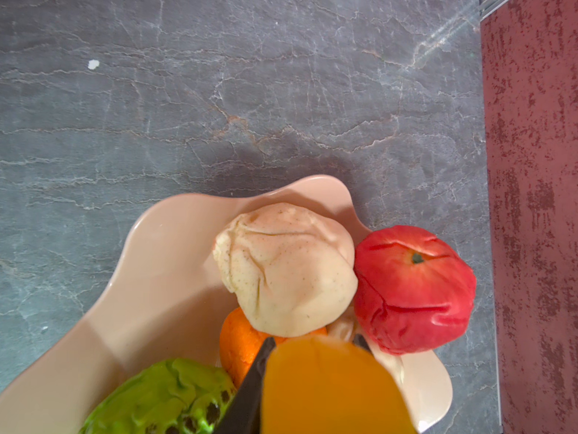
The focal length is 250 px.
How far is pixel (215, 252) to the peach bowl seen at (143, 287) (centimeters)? 4 centimeters
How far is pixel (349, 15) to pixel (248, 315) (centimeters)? 30 centimeters
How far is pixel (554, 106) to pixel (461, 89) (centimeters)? 14 centimeters
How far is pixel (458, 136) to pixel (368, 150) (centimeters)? 16 centimeters
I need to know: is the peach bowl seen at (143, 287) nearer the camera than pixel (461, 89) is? yes
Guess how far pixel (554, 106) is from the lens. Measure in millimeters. 319 millimeters
